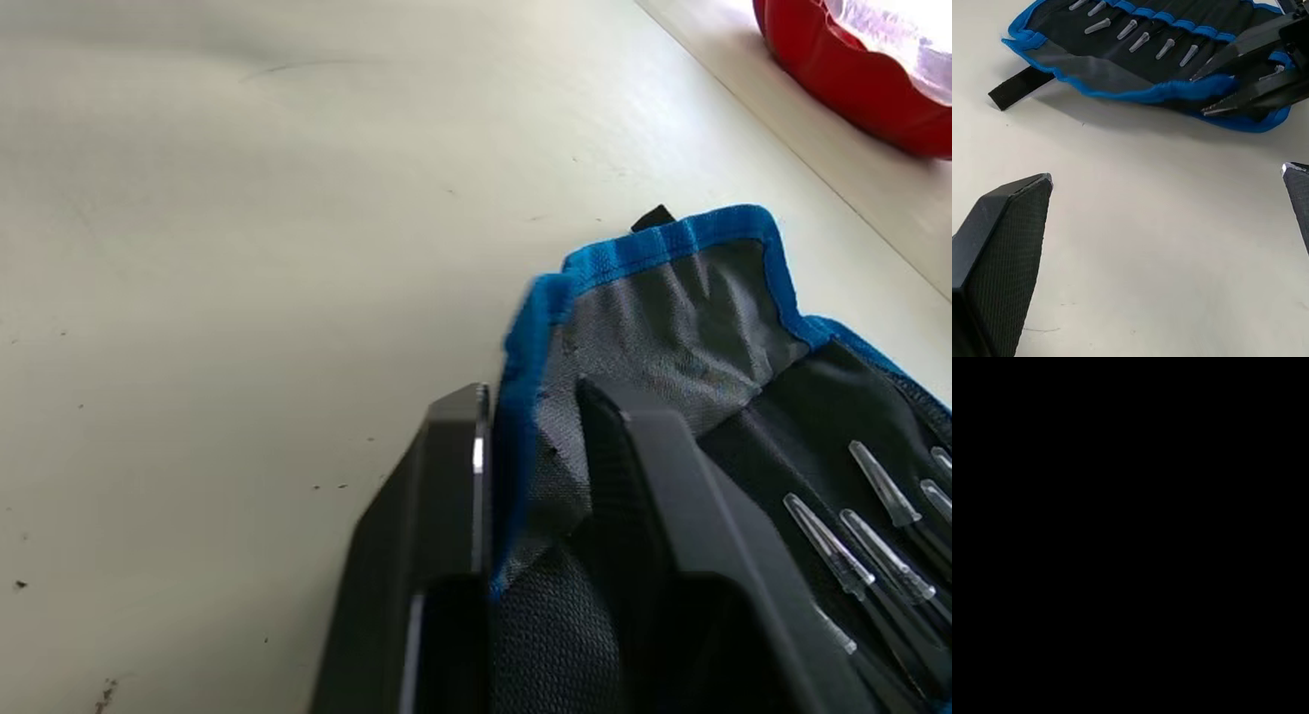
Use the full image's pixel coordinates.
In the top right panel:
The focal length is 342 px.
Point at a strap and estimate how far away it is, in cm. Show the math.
Position in the image: (1020, 85)
Edges: (993, 103), (1042, 71)
Span in the image = √((1042 - 993)² + (103 - 71)²) = 59 px
True span ≈ 4.1 cm
Distance from the camera = focal length × true span / span in the image = 342 × 4.1 / 59 = 23.8 cm
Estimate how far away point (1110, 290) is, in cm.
15.9
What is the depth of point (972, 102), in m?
0.23
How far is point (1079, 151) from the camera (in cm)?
20.9
